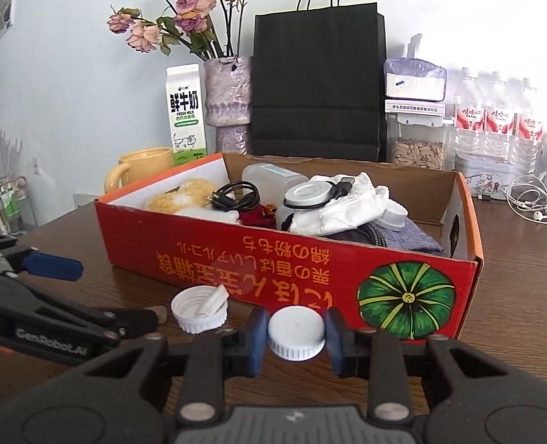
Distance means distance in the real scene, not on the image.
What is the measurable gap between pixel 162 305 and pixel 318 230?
0.137 meters

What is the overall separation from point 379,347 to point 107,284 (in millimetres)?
278

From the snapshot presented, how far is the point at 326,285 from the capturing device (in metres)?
0.199

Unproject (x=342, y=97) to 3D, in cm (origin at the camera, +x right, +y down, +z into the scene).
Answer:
(11.8, -22.1, 54.4)

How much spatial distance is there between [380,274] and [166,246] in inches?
6.56

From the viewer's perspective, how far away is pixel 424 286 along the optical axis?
169 mm

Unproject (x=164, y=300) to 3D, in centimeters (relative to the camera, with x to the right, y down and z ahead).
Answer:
(-9.0, 6.4, 25.7)

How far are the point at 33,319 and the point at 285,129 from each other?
56.8 cm

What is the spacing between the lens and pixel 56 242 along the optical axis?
389 millimetres

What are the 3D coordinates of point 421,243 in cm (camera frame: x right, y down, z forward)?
(11.6, 1.6, 24.1)

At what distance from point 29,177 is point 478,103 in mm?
1956

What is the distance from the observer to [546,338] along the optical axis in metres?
0.172

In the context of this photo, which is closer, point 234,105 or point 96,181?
point 234,105

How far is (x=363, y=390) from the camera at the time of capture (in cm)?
16.5

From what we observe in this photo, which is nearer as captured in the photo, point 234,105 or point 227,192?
point 227,192

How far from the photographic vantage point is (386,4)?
532 millimetres

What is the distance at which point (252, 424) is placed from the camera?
5.1 cm

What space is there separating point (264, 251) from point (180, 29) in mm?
681

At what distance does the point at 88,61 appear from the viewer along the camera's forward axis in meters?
0.952

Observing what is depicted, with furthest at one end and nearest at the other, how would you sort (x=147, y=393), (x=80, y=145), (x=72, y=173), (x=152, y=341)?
(x=72, y=173) → (x=80, y=145) → (x=152, y=341) → (x=147, y=393)

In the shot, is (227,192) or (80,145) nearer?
(227,192)

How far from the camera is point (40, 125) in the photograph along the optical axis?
1225mm

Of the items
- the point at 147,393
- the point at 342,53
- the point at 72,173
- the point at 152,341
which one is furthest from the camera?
the point at 72,173
